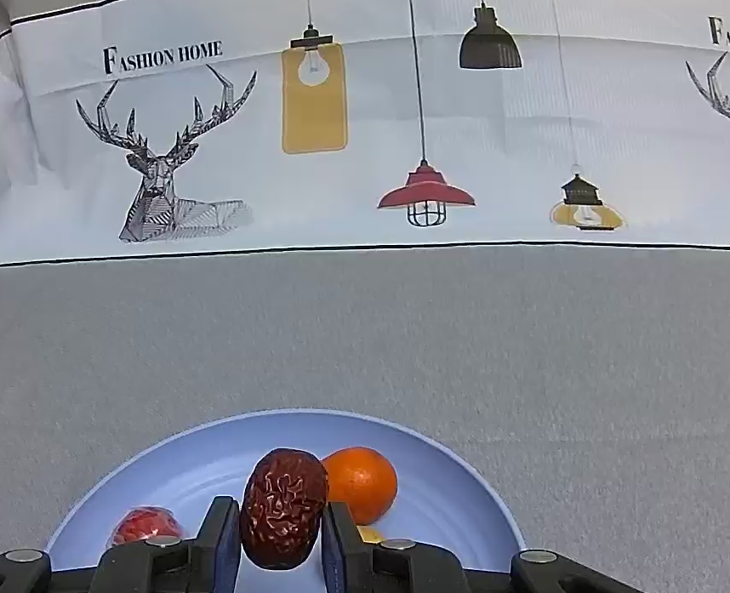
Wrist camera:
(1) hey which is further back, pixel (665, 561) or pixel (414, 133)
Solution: pixel (414, 133)
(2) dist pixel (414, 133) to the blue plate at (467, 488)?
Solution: 38.9 cm
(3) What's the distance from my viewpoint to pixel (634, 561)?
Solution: 24.6 cm
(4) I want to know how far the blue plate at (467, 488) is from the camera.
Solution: 26.2 cm
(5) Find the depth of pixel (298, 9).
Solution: 58.5 cm
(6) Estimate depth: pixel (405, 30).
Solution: 57.4 cm
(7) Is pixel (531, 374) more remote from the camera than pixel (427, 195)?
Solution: no
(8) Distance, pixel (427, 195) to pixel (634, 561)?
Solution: 36.9 cm
